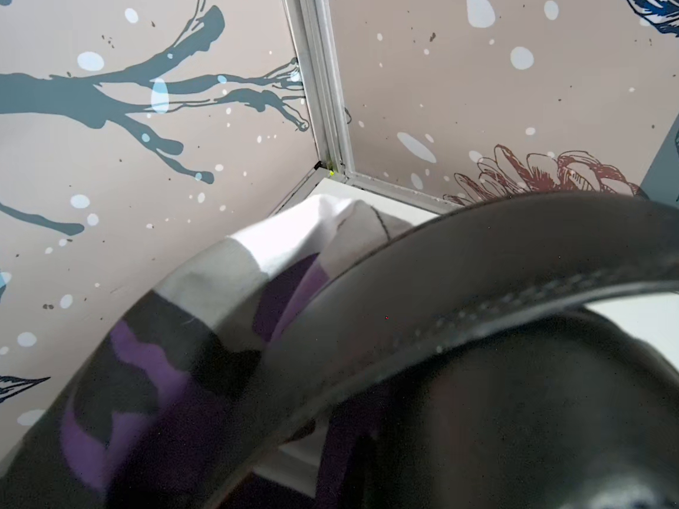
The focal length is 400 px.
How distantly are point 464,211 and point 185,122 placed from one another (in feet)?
1.371

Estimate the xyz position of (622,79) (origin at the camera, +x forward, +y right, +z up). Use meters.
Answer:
(0.334, 0.267, 0.155)

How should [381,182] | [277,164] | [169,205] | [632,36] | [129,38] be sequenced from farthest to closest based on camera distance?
[381,182] → [277,164] → [169,205] → [129,38] → [632,36]

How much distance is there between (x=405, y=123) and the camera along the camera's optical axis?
21.07 inches

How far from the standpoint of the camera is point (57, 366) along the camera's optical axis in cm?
41.8

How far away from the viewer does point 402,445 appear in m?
0.080

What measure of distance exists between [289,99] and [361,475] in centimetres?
53.3

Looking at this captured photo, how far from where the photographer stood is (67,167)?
14.44 inches

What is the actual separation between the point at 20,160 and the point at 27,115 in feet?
0.110

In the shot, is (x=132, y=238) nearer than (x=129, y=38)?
No

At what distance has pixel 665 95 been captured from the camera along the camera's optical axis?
0.321 m

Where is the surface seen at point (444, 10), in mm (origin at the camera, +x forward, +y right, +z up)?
(393, 111, 241)

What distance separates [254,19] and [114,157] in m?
0.211

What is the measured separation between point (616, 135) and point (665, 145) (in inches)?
1.77

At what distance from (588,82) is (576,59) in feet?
0.083

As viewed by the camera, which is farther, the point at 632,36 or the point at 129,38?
the point at 129,38

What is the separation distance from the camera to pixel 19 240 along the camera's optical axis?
35.9 centimetres

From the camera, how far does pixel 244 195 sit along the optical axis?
0.545 meters

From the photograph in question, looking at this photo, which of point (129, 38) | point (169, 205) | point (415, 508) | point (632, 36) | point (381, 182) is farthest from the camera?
point (381, 182)

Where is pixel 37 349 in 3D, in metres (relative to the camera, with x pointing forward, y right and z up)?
(0.398, -0.263, -0.077)

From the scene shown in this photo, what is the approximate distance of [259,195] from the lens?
0.569m

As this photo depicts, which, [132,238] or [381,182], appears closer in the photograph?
[132,238]

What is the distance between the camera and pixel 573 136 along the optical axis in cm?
40.2
